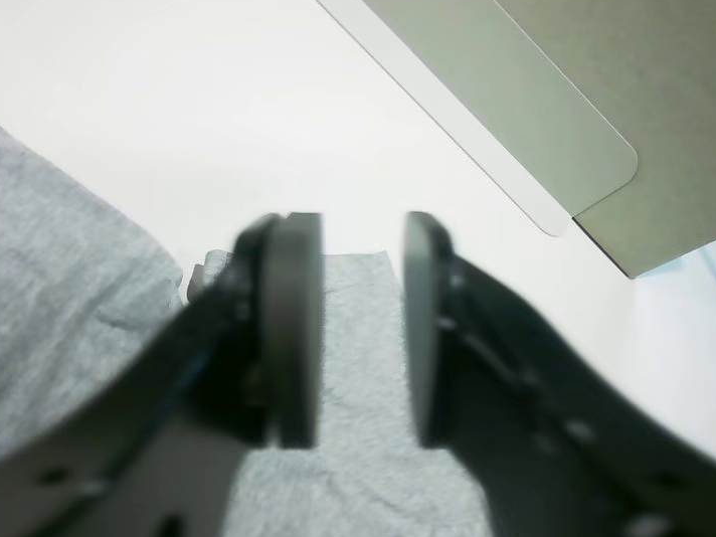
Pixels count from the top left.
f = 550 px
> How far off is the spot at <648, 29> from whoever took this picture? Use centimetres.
43.8 centimetres.
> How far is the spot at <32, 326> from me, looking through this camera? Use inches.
11.3 inches.
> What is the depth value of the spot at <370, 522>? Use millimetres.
334 millimetres.
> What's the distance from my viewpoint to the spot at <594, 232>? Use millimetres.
580 millimetres.
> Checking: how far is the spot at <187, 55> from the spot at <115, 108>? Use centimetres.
7.5 centimetres.
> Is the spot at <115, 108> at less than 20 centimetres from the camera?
No.
